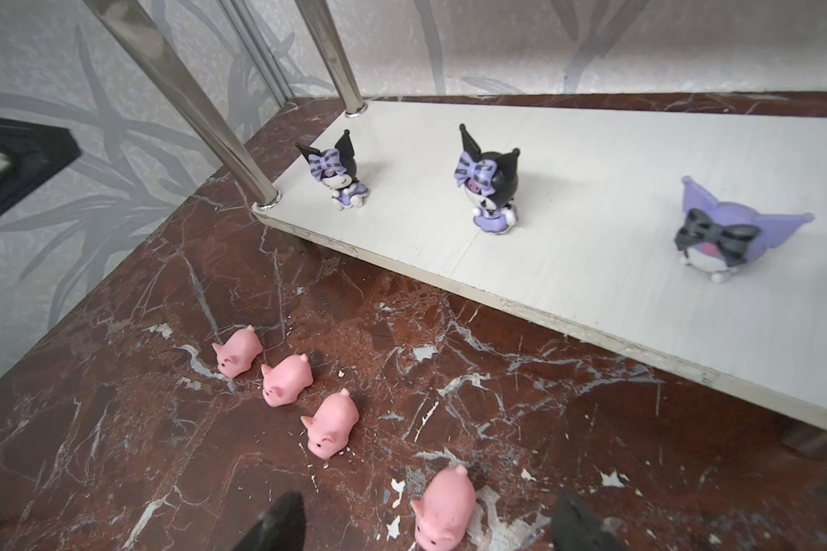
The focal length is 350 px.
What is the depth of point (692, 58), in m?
0.385
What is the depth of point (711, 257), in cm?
17.8
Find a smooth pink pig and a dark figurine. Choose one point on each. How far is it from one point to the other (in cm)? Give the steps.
Smooth pink pig: at (337, 414), depth ≈ 26.8 cm
Dark figurine: at (486, 171), depth ≈ 21.5 cm
Offset across the image ≈ 18.5 cm
Depth offset = 26.8 - 21.5 = 5.3 cm
Straight-line distance = √(offset across the image² + depth offset²) = √(18.5² + 5.3²) = 19.2 cm
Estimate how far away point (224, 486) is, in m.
0.291
